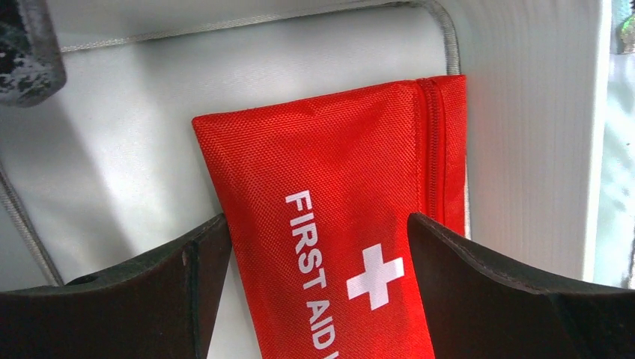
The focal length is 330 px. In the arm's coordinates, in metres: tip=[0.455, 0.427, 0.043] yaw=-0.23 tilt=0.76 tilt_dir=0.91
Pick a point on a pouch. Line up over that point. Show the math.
Pouch: at (337, 194)
Going straight down, the gripper lands at: (319, 217)
Gap right in the picture ≈ 0.009 m
Gap up in the picture ≈ 0.010 m
Picture right, in the arm's axes = (cos(yaw), sin(yaw)) = (cos(-0.23), sin(-0.23)) = (0.974, -0.228)
Picture up, in the arm's axes = (-sin(yaw), cos(yaw)) = (0.228, 0.974)
Move = gap right × picture right + gap up × picture up = 0.009 × (0.974, -0.228) + 0.010 × (0.228, 0.974) = (0.011, 0.008) m
Target = tip + move = (0.455, 0.427) + (0.011, 0.008) = (0.466, 0.435) m
Length of the move = √(0.011² + 0.008²) = 0.014 m
Lined up to begin with (within 0.02 m)? 0.014 < 0.02, so yes
